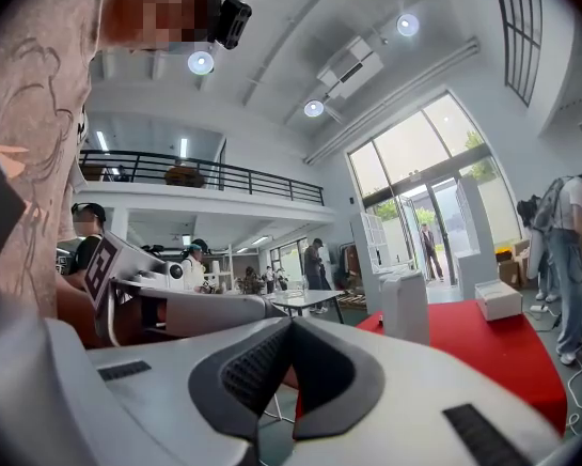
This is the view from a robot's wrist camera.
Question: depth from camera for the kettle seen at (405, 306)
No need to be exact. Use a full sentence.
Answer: In camera coordinates, the kettle seen at (405, 306) has a depth of 0.3 metres.

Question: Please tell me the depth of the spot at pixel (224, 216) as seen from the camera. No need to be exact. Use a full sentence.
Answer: In this image, the depth of the spot at pixel (224, 216) is roughly 2.9 metres.

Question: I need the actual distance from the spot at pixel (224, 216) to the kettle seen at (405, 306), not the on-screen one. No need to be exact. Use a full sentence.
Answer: The real-world distance between the spot at pixel (224, 216) and the kettle seen at (405, 306) is approximately 3.0 metres.

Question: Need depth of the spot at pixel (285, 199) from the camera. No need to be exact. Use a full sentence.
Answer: The image puts the spot at pixel (285, 199) at a depth of 3.7 metres.

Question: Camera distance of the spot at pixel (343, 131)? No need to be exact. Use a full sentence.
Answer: The z-distance from the camera to the spot at pixel (343, 131) is 3.4 metres.

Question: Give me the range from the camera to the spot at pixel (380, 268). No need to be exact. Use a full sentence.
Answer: The z-distance from the camera to the spot at pixel (380, 268) is 2.4 metres.

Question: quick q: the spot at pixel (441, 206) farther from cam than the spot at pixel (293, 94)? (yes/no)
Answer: No.

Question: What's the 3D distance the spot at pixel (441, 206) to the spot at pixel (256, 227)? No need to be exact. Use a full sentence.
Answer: The actual distance between the spot at pixel (441, 206) and the spot at pixel (256, 227) is close to 3.9 metres.

